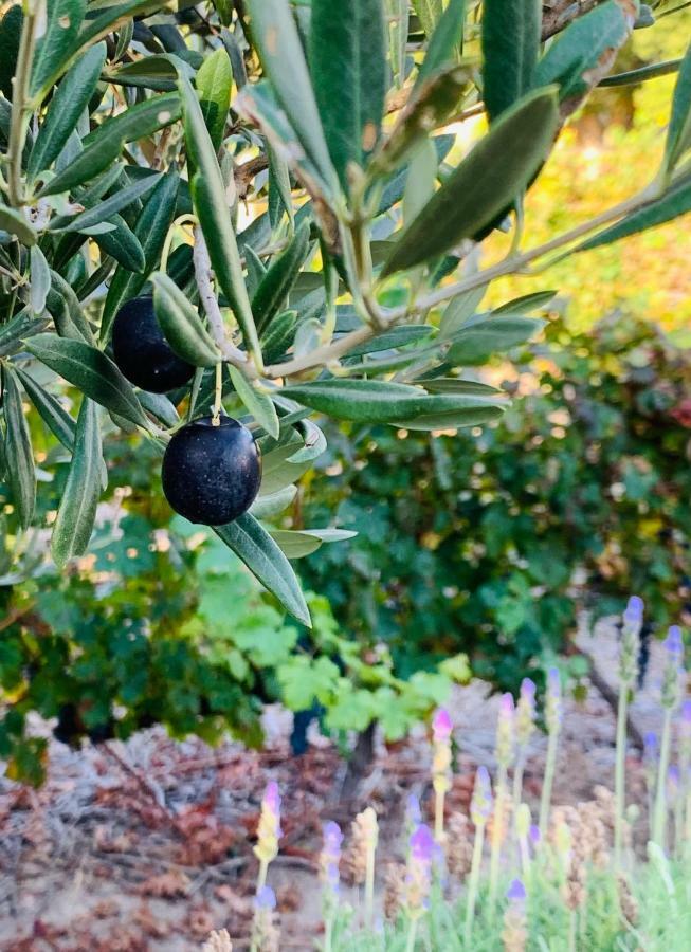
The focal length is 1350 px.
Q: How long is the purple lavender flower near (553,700) at its longest point? Report lengths in meters. A rough figure will do. Return JSON.
A: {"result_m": 0.04}
Q: Is the ripe black olive near (212,471) more than 0.04 m wide, edge to edge? Return JSON.
A: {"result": false}
Q: How much does the olive leaf near (215,216) measure along its longest side? Report lengths in meters. A rough figure will do. Return JSON.
A: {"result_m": 0.06}
Q: Depth comparison between the lavender stalk near (622,710) and the ripe black olive near (212,471): which is farther? Return JSON.
A: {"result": "lavender stalk"}
Q: what is distance of the purple lavender flower near (553,700) to the camera
Report lengths in meters. A rough figure will do. Return JSON.
A: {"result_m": 0.83}
